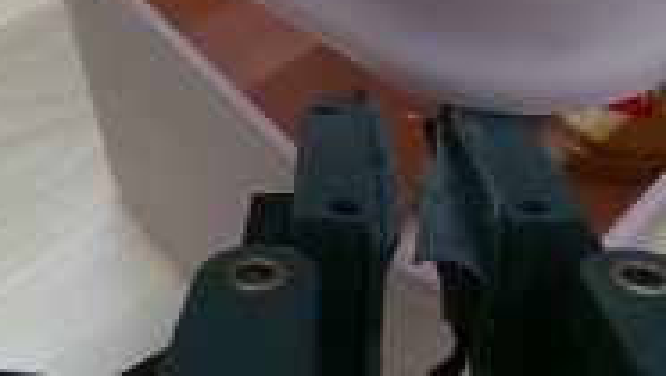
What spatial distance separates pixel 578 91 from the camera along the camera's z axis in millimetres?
94

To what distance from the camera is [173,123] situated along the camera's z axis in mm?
179

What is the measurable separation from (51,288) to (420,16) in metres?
0.202

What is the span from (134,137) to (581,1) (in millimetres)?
155

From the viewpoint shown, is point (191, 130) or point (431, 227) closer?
point (431, 227)

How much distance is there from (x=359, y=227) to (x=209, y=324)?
0.019m

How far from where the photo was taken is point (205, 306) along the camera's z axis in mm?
68

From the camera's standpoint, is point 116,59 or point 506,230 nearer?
point 506,230

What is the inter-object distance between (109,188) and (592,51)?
0.221 meters

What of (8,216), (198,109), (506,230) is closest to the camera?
(506,230)

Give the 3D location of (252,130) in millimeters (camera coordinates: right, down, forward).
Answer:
(-14, -10, 133)

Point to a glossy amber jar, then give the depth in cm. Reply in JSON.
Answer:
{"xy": [624, 127], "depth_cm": 24.8}

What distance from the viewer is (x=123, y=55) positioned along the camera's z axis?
0.181m

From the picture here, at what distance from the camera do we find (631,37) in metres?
0.091

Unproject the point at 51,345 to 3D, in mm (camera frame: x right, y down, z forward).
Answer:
(-88, 49, 248)

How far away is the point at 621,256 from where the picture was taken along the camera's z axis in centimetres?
7.6

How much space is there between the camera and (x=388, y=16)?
95 millimetres

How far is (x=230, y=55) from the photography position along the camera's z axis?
0.280 metres
